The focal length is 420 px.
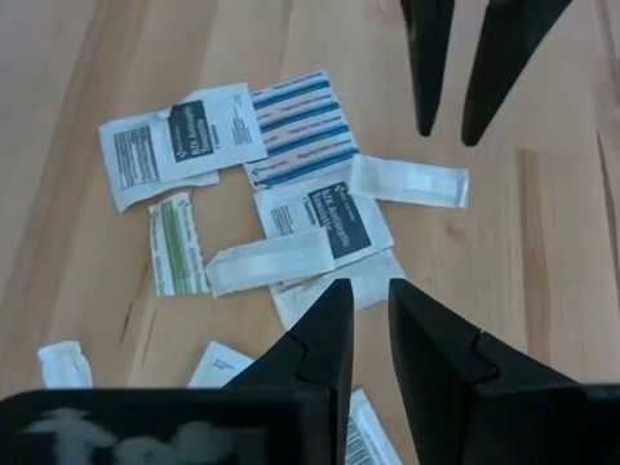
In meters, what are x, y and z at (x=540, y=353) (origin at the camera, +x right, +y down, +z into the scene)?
(0.102, 0.054, 0.179)

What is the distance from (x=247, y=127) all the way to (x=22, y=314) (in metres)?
0.141

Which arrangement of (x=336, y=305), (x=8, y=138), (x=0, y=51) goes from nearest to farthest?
(x=336, y=305), (x=8, y=138), (x=0, y=51)

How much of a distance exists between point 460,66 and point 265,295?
166 millimetres

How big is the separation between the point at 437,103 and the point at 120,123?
6.78 inches

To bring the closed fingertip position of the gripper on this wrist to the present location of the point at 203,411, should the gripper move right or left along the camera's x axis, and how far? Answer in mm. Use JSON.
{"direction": "left", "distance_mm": 27}

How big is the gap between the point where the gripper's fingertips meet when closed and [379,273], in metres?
0.090

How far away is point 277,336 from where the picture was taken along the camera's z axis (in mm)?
192

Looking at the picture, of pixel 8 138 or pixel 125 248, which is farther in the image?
pixel 8 138

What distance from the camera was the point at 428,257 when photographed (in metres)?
0.198

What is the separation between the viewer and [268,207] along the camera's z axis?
0.696 feet

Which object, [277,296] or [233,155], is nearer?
[277,296]

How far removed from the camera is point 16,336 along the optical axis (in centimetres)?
20.3

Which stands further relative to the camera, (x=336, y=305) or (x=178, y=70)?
(x=178, y=70)

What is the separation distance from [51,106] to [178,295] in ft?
0.452

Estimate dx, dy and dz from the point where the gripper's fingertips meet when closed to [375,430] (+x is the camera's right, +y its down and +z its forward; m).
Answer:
(0.009, 0.065, 0.067)

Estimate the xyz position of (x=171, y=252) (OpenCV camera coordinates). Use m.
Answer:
(-0.066, 0.010, 0.208)

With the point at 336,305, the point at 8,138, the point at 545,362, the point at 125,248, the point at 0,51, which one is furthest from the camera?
the point at 0,51

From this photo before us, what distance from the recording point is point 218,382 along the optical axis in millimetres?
186

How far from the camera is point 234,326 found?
19.6 centimetres

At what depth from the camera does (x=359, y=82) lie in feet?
0.768

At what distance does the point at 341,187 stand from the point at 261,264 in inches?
2.16

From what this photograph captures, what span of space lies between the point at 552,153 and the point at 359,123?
10.2cm

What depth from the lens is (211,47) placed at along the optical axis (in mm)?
251

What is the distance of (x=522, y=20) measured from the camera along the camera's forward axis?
13.1cm

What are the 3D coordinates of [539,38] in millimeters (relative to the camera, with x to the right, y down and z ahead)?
(76, -65, 134)

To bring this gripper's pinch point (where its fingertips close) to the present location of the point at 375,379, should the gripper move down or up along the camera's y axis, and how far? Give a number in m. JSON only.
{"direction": "down", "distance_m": 0.046}
